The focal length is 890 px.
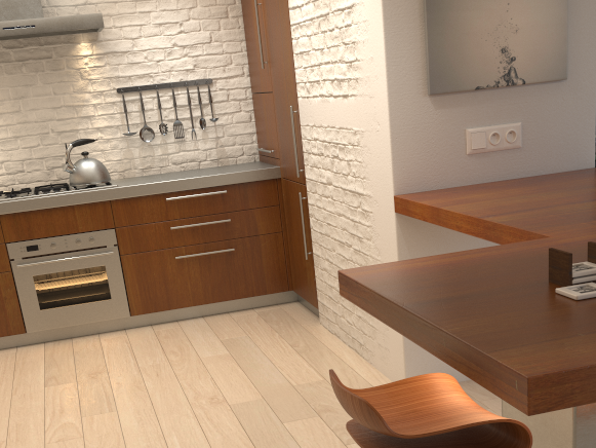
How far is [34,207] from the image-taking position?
5.75 metres

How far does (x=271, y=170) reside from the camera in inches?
241

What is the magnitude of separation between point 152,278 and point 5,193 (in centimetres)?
106

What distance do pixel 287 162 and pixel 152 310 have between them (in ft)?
4.29

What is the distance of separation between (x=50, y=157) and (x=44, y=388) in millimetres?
1967

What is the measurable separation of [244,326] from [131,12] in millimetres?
2185

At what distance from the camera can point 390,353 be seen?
439 centimetres

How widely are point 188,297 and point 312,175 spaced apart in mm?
1316

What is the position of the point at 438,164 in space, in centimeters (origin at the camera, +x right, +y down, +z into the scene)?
(62, -25, 413)

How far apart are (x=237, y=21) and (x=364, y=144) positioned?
249 centimetres

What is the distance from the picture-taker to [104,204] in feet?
19.3

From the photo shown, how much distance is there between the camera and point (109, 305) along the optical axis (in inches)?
234

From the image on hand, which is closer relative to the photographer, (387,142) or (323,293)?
(387,142)

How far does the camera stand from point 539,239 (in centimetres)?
275

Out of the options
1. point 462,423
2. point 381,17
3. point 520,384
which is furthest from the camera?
point 381,17

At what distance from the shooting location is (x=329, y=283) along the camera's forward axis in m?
5.31

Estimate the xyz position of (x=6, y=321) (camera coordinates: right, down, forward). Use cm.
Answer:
(-187, 61, 579)

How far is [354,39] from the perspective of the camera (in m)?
4.37

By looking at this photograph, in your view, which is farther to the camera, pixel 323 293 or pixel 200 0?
pixel 200 0

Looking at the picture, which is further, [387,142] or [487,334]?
[387,142]

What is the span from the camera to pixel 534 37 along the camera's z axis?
163 inches

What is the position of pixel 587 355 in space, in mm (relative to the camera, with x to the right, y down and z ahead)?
(530, 233, 1623)

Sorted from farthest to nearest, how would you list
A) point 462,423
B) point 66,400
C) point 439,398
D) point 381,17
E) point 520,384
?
point 66,400 → point 381,17 → point 439,398 → point 462,423 → point 520,384
